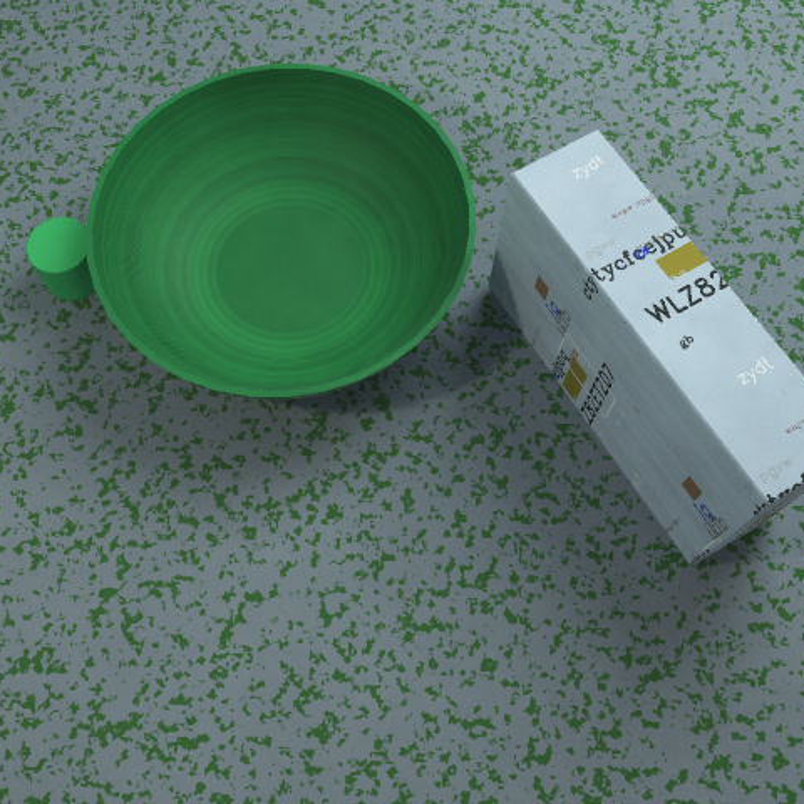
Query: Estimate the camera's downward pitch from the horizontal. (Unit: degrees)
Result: 67
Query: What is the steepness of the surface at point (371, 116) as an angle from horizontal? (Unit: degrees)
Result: 61
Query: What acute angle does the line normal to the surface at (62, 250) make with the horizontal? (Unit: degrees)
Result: 90
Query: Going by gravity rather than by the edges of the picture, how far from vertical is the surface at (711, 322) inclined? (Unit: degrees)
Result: 90
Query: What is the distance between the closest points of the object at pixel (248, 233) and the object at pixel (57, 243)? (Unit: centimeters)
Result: 1.2
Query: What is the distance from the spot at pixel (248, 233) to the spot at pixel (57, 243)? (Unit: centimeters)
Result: 9.1
